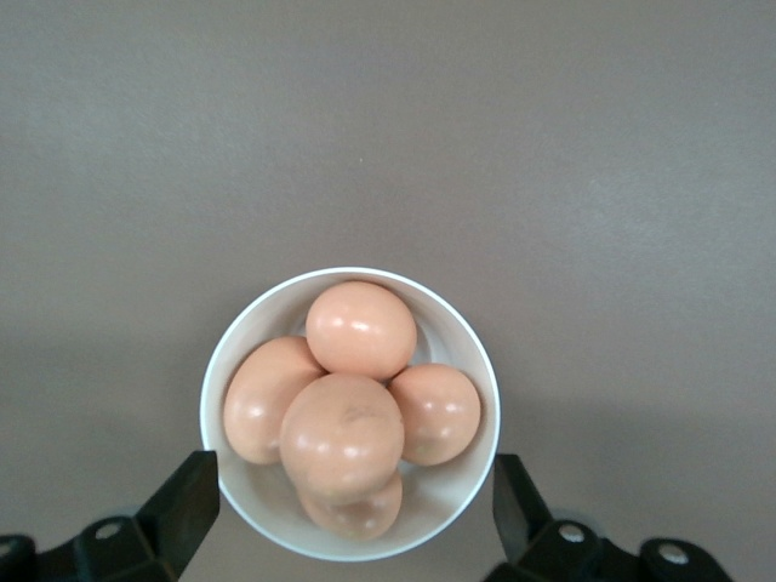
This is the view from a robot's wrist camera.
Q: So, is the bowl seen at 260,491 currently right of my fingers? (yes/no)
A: no
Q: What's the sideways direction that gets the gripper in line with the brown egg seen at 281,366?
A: left
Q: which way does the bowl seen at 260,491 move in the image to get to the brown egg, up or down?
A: up
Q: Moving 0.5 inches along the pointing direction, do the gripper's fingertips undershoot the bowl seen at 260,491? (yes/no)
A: yes
